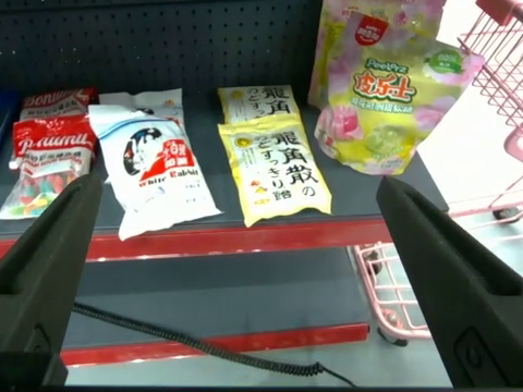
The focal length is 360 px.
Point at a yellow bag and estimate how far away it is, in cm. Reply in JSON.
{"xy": [282, 186], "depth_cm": 48.3}
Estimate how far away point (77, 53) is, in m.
0.56
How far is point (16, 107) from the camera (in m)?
0.60
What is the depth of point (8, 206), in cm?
45.8
